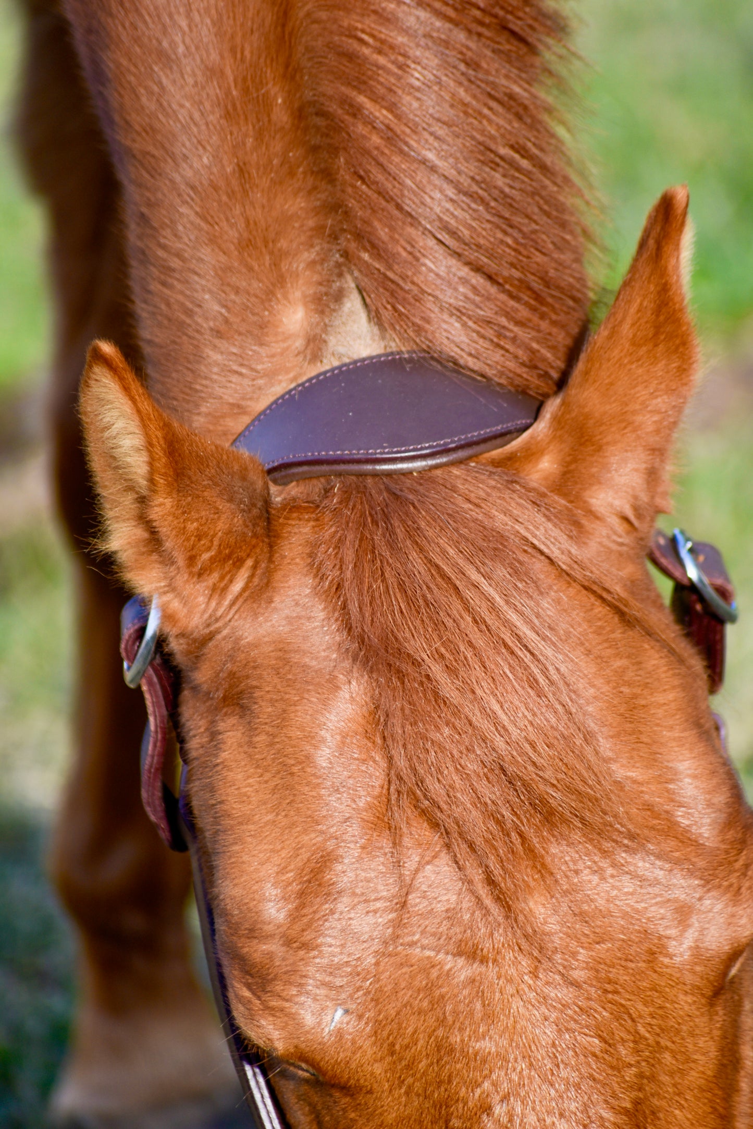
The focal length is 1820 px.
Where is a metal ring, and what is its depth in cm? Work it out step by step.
Position in the image: (702, 579)
Opposite edges: (673, 532), (729, 622)
Span in the image = sqrt((729 - 673)^2 + (622 - 532)^2) = 106 px
Actual span ≈ 5.5 cm
Depth = focal length * actual span / span in the image = 1820 * 5.5 / 106 = 94.4 cm
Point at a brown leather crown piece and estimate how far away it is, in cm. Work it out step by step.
Position in the image: (384, 420)
Opposite edges: (235, 440), (538, 402)
Span in the image = sqrt((538 - 235)^2 + (440 - 402)^2) = 305 px
Actual span ≈ 14.5 cm
Depth = focal length * actual span / span in the image = 1820 * 14.5 / 305 = 86.5 cm
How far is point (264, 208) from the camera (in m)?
0.92
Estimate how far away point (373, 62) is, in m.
0.92
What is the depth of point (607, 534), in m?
0.85
